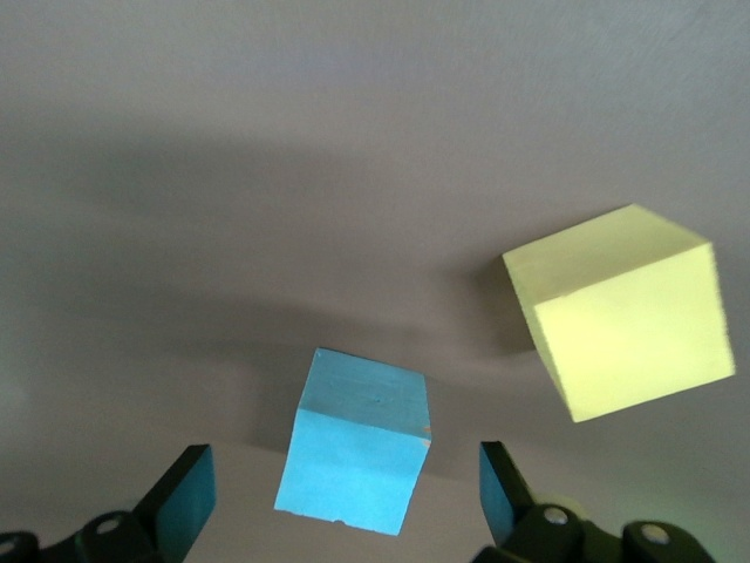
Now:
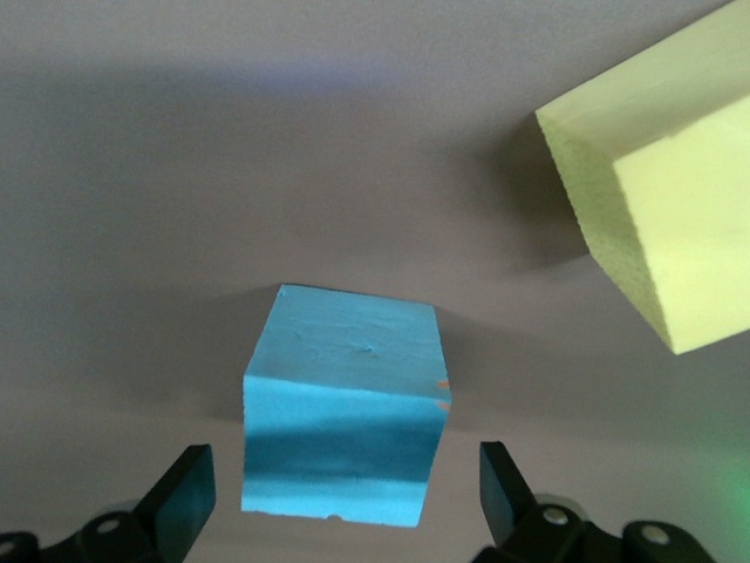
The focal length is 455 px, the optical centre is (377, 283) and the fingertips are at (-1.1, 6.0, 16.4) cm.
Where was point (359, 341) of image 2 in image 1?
[371, 394]
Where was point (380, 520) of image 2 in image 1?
[372, 527]
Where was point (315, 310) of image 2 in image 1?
[342, 369]
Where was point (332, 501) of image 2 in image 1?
[340, 508]
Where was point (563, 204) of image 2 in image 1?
[519, 315]
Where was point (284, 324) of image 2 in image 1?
[320, 376]
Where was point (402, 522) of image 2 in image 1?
[387, 531]
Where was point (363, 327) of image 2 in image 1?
[375, 385]
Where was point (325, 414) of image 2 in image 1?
[345, 442]
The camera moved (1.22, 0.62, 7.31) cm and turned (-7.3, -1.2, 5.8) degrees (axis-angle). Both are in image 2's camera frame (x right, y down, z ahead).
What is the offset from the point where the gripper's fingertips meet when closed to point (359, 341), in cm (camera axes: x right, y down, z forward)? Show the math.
Match in image 1: (371, 394)
Lens distortion: small
With the camera's turn undone = (371, 394) rotated by (7.3, 1.2, -5.8) degrees = (389, 334)
Shift in x = 389 - 359 = 30 px
Pixels from centre = 389 - 377 = 12 px
Depth = (focal length * move right - pixels from centre * move ahead) / shift = (455 * 1.22 - 12 * 7.31) / 30 = (555.1 - 87.72) / 30 = 467.38 / 30 = 15.6 cm
Right of the camera = (x - centre x) * depth / focal length = (359 - 377) * 15.6 / 455 = -0.6 cm
Down from the camera = (y - centre y) * depth / focal length = (341 - 283) * 15.6 / 455 = 2.0 cm
From the fingertips = (right, down, depth) - fingertips = (-0.6, 2.0, 15.6) - (-1.1, 6.0, 16.4) = (0.5, -4.0, -0.8) cm
Would closing now pinch that exact spot? no
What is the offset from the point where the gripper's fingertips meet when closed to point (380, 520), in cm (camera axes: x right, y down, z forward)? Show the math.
Match in image 1: (372, 527)
Lens distortion: small
With the camera's turn undone = (372, 527) rotated by (7.3, 1.2, -5.8) degrees = (402, 456)
Shift in y = 456 - 520 = -64 px
Pixels from centre = 456 - 283 = 173 px
Depth = (focal length * move down - pixels from centre * move ahead) / shift = (455 * 0.62 - 173 * 7.31) / (-64) = (282.1 - 1264.63) / (-64) = -982.53 / (-64) = 15.4 cm
Right of the camera = (x - centre x) * depth / focal length = (380 - 377) * 15.4 / 455 = 0.1 cm
Down from the camera = (y - centre y) * depth / focal length = (520 - 283) * 15.4 / 455 = 8.0 cm
From the fingertips = (right, down, depth) - fingertips = (0.1, 8.0, 15.4) - (-1.1, 6.0, 16.4) = (1.2, 2.0, -1.0) cm
Would closing now pinch that exact spot? no
